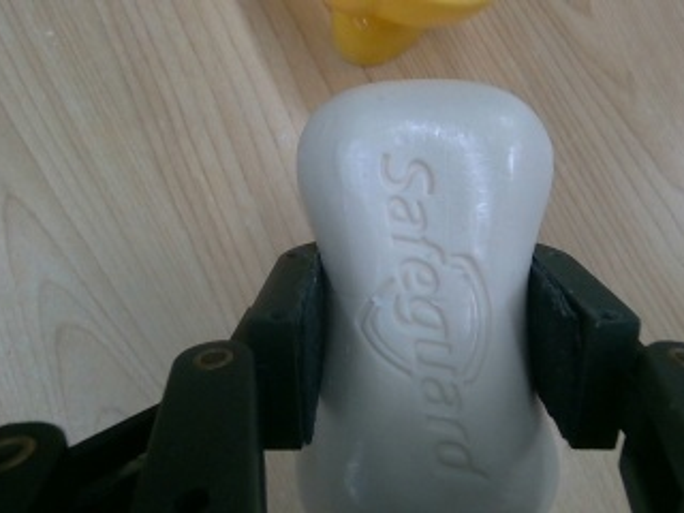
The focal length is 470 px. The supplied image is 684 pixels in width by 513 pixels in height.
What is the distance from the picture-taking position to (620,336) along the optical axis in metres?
0.067

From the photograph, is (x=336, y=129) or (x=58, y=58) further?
(x=58, y=58)

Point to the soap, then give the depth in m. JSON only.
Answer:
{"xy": [428, 311], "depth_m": 0.081}

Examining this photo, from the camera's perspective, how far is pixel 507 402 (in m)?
0.081

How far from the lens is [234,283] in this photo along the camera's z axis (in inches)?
6.27

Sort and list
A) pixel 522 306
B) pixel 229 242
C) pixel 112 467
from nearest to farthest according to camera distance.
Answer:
pixel 112 467, pixel 522 306, pixel 229 242

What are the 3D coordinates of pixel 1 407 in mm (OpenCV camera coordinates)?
(-104, 46, 152)

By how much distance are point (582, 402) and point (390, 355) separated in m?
0.032

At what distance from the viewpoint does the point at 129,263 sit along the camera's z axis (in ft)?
0.522

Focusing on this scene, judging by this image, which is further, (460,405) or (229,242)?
(229,242)

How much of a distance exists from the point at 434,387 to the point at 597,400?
0.026 metres

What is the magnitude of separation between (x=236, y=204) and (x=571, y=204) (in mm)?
123

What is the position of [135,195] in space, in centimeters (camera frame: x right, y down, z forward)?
(-6.9, -2.0, 16.2)

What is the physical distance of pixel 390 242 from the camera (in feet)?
0.268

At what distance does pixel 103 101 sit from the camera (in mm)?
167

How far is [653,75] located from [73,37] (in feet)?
0.721

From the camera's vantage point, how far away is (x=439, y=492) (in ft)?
0.259

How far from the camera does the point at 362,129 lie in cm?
8.0

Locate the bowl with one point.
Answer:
(402, 24)
